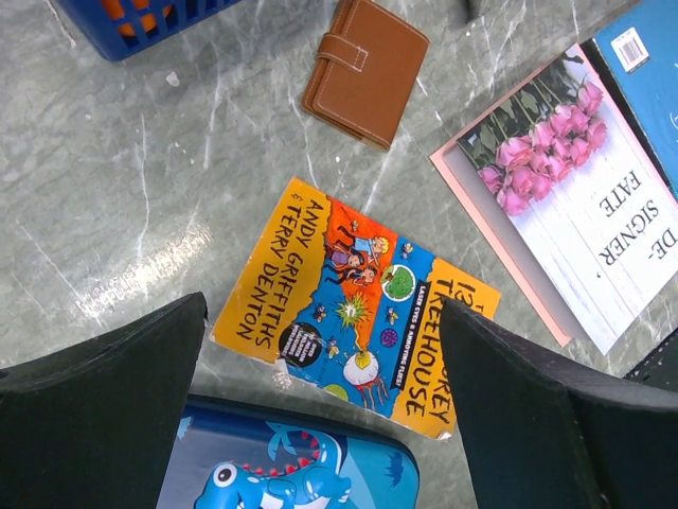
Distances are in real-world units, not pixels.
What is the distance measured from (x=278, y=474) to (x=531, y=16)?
449 mm

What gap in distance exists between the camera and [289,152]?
1.060 feet

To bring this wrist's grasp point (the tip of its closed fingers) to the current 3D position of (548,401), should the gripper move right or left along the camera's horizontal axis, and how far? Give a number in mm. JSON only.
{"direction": "right", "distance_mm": 43}

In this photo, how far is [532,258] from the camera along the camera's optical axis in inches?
13.10

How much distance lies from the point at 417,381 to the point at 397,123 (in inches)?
8.08

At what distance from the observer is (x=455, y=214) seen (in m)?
0.360

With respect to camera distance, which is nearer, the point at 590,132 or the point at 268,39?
the point at 268,39

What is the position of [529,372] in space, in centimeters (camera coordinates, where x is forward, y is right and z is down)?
(8.2, 3.8, 2.3)

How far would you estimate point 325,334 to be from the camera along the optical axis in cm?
30.2

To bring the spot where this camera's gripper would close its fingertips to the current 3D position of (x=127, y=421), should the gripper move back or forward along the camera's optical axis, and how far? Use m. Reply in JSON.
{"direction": "back", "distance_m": 0.054}

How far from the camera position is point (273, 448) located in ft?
0.895

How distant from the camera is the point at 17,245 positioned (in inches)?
10.71

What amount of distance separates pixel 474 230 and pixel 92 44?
31.5 cm

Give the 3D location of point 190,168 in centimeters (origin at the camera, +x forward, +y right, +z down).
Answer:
(30.3, -10.8, -6.5)

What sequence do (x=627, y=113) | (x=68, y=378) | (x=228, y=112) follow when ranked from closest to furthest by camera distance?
(x=68, y=378), (x=228, y=112), (x=627, y=113)

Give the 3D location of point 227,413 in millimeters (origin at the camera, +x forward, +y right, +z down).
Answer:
(274, -73, 103)

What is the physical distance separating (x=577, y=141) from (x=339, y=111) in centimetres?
20.1

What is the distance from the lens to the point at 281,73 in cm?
32.3

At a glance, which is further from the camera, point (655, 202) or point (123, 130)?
point (655, 202)

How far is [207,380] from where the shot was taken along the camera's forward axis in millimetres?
301

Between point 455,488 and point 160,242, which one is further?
point 455,488

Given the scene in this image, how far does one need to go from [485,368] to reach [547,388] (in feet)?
0.096

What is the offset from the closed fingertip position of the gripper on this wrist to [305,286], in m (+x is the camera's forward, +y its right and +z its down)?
(0.151, -0.017, 0.004)

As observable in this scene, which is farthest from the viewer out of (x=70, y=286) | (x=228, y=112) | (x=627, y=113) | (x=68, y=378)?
(x=627, y=113)

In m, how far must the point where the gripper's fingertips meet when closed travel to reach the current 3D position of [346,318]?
0.161

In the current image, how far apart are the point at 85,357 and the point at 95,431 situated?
1.5 centimetres

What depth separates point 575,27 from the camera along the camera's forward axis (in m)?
0.403
